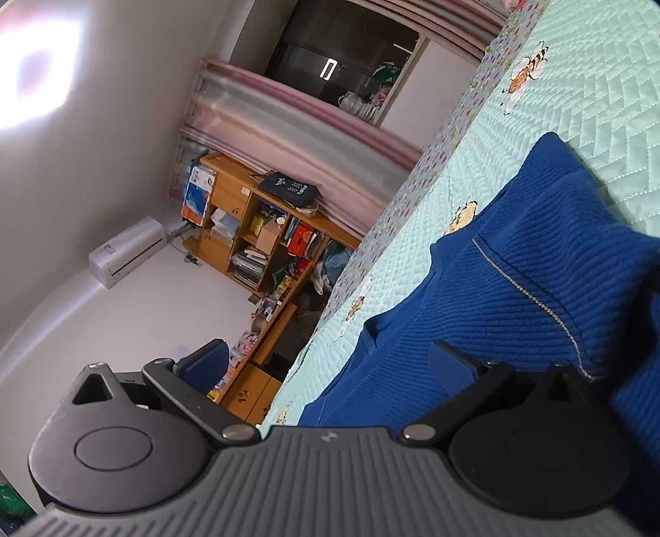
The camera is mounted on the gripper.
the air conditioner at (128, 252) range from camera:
2.21 metres
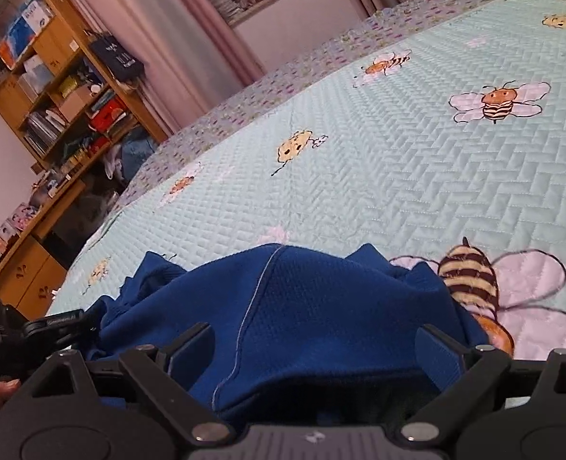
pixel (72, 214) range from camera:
2.17 metres
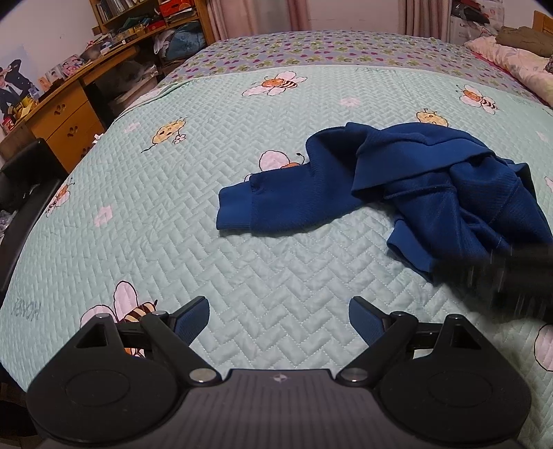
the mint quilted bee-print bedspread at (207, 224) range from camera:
0.34 metres
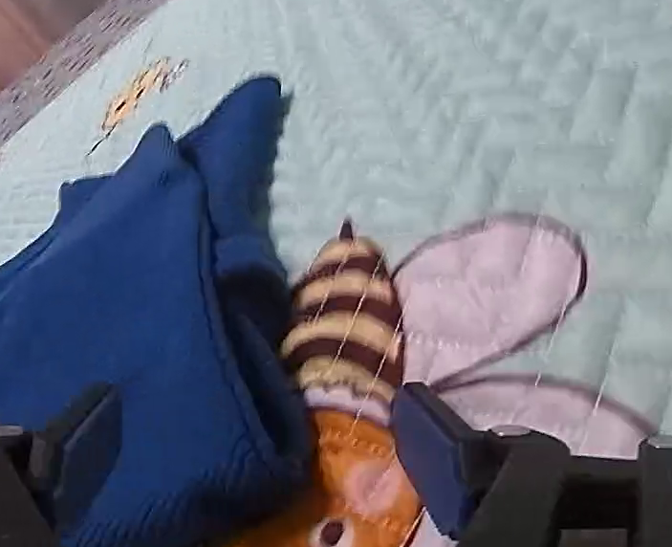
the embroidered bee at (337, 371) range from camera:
0.18 metres
